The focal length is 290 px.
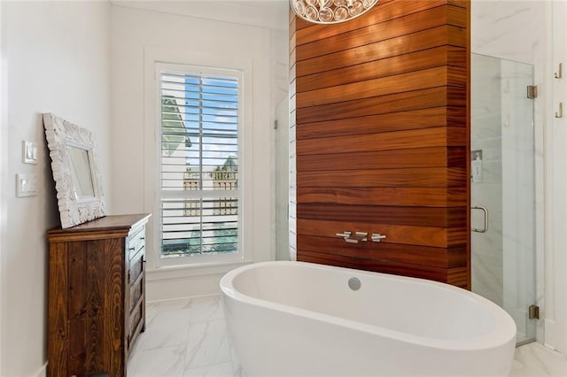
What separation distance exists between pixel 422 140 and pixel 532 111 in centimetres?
106

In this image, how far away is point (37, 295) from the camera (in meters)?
1.52

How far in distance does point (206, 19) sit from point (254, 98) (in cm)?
92

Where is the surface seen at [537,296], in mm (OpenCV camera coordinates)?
(1822, 779, 2070)

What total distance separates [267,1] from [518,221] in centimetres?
286

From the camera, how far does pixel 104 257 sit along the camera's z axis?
1618mm

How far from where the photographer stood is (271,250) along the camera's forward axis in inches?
128

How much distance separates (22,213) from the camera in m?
1.41

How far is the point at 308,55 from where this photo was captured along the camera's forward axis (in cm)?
217

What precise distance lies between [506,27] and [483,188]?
4.15 ft

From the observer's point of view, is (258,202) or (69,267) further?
(258,202)

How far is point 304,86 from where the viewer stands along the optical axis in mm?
2182

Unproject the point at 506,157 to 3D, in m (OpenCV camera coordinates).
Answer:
(1.63, -0.23, 2.12)

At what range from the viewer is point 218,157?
304cm

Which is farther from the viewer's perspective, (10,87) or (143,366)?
(143,366)

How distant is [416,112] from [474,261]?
46.0 inches

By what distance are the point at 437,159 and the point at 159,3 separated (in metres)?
2.84

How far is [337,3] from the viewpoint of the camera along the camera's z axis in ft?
5.47

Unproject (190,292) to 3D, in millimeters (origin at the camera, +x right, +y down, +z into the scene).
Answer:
(-950, 1069, 2961)

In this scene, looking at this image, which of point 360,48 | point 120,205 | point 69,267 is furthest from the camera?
point 120,205

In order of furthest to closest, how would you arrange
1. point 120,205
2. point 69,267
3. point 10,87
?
point 120,205 → point 69,267 → point 10,87

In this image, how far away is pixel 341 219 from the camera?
2027 mm

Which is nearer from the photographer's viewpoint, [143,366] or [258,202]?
[143,366]
